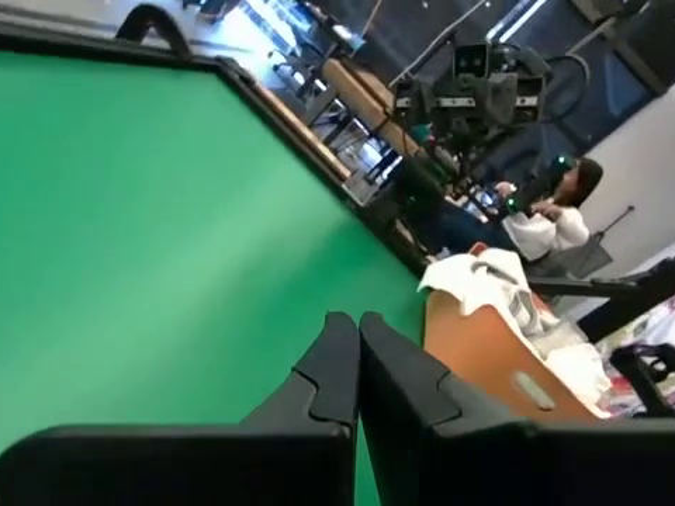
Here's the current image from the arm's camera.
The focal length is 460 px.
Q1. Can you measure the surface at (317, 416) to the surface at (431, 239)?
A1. 75.8 centimetres

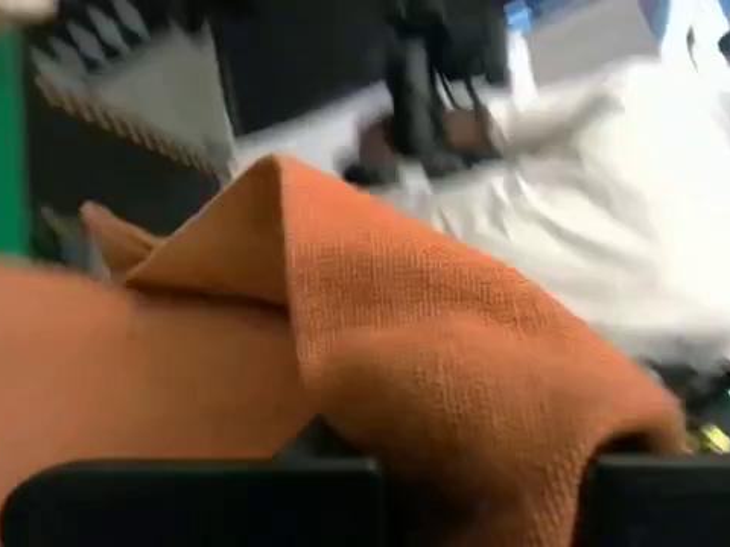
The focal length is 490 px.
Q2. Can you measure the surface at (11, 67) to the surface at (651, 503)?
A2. 57.9 centimetres

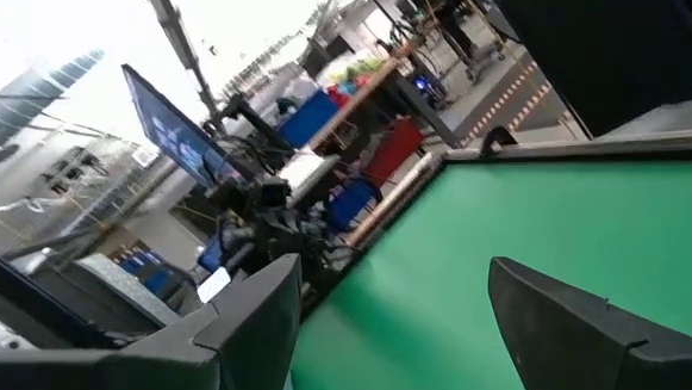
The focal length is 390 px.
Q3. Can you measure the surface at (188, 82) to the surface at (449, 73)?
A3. 340.2 centimetres

